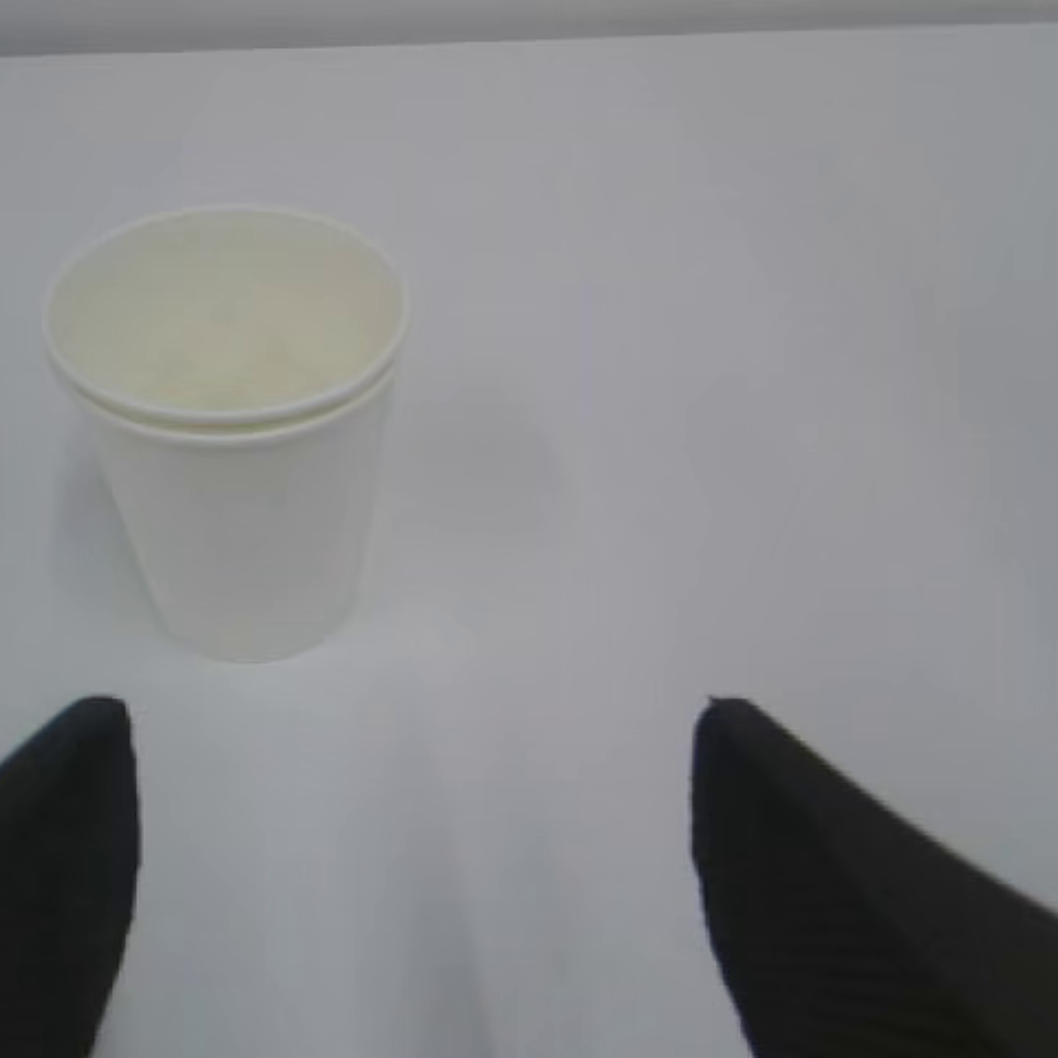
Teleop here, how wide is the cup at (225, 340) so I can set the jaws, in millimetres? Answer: 67 millimetres, roughly.
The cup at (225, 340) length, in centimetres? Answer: 10.7 centimetres, roughly.
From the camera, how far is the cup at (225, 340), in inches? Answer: Its depth is about 10.0 inches.
